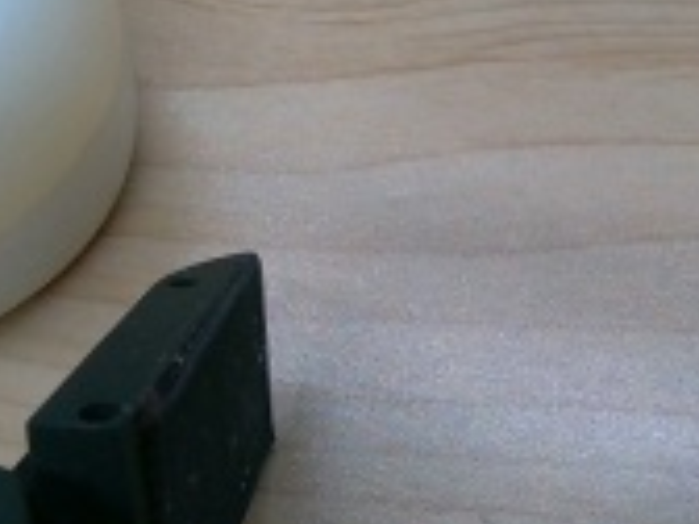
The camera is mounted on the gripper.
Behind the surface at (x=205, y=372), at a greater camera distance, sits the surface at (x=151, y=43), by 6 cm.
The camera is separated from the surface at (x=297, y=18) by 14 cm.
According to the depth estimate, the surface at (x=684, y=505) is 10 cm from the camera.
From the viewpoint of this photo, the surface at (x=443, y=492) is 10 cm away.
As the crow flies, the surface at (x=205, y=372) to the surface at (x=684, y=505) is 6 cm.
